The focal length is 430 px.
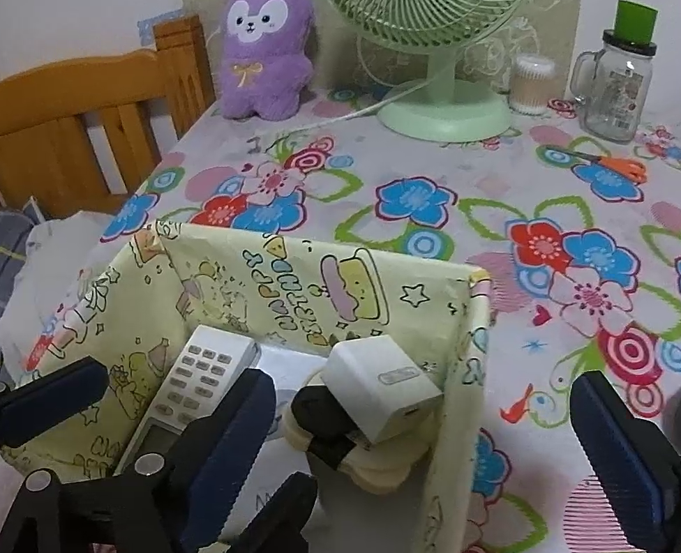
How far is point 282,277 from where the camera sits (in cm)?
22.2

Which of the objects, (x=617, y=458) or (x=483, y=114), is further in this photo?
(x=483, y=114)

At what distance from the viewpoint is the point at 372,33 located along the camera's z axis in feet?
1.277

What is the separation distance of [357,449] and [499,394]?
10.1 centimetres

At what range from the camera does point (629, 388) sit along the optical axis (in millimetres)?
224

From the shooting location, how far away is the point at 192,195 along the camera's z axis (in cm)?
42.9

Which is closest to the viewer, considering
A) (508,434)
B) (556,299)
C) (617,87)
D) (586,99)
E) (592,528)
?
(592,528)

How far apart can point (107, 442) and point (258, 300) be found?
0.122 metres

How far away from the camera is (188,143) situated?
52.2 centimetres

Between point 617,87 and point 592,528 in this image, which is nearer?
point 592,528

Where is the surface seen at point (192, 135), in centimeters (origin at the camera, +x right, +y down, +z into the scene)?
(-20.7, -18.6, 53.9)

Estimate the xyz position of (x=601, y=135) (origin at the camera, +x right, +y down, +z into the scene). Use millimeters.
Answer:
(325, -181, 450)

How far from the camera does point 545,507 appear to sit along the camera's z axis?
187 mm

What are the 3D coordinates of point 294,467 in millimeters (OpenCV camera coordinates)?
(-25, 90, 190)

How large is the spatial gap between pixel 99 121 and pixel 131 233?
1.499 ft

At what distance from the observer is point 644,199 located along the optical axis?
1.181 feet

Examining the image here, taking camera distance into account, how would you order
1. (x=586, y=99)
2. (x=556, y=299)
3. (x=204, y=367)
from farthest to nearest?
(x=586, y=99), (x=556, y=299), (x=204, y=367)

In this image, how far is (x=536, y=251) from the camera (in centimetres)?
32.4

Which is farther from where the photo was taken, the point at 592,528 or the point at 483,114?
the point at 483,114

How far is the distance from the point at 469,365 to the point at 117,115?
28.95 inches

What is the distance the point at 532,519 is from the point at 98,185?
90.3cm

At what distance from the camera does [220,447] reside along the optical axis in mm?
85

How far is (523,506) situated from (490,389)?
77 mm
